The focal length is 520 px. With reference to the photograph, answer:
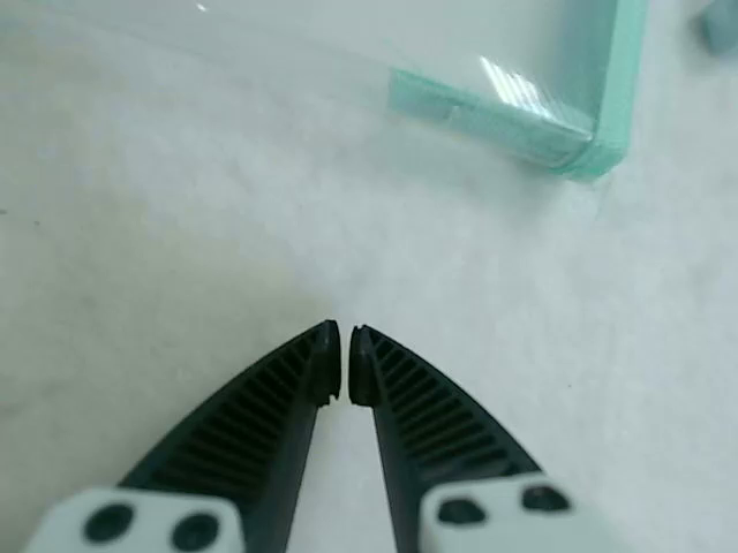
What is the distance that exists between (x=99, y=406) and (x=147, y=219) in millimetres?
60

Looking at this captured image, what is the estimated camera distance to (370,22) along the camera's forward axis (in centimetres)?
19.4

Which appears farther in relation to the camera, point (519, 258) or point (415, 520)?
point (519, 258)

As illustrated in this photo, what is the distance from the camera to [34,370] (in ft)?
0.521

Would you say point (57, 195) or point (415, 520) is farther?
point (57, 195)

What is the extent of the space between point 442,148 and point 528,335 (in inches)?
3.00

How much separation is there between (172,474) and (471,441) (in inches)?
2.06

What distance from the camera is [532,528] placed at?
7.5 cm

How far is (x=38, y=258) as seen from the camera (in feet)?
0.535

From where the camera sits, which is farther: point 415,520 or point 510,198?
point 510,198

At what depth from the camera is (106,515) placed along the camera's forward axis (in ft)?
0.249

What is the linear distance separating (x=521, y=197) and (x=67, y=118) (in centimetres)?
15.9

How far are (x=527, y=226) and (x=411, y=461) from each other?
12.7cm

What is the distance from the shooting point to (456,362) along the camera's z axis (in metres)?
0.184

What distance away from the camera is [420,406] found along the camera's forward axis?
106mm

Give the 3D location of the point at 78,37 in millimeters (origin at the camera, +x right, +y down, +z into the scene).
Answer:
(-101, -80, 173)

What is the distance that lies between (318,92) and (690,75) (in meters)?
0.156

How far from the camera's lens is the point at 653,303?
203mm

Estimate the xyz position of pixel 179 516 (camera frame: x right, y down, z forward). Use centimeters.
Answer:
(-2.9, 3.4, 7.5)

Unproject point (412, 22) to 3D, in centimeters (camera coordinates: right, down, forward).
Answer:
(1.2, -9.6, 19.7)

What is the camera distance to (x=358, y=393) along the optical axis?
0.131 metres
